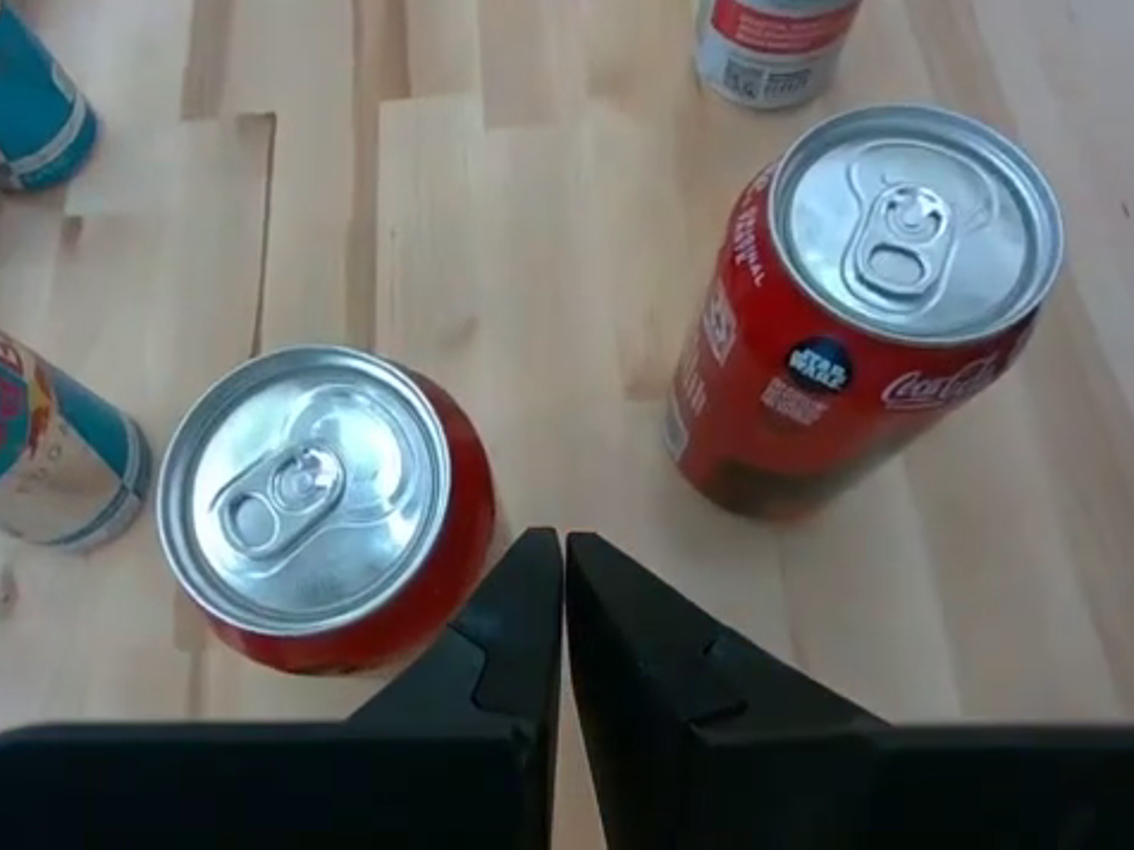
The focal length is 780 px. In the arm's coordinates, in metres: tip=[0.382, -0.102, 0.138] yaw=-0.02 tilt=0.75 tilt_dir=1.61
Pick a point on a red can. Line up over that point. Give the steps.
Red can: pixel (318, 507)
Spot straight below the gripper: (554, 667)
Error right in the picture ≈ -0.042 m
Error up in the picture ≈ 0.015 m
Picture right, in the arm's axes = (cos(yaw), sin(yaw)) = (cos(-0.02), sin(-0.02)) = (1.000, -0.020)
Picture up, in the arm's axes = (-sin(yaw), cos(yaw)) = (0.020, 1.000)
Move = error right * picture right + error up * picture up = -0.042 * (1.000, -0.020) + 0.015 * (0.020, 1.000) = (-0.042, 0.016) m
Goal = tip + move = (0.382, -0.102) + (-0.042, 0.016) = (0.340, -0.086) m
Length of the move = sqrt((-0.042)^2 + 0.016^2) = 0.045 m
Lined up before moving (within 0.02 m)? 0.045 >= 0.02, so no
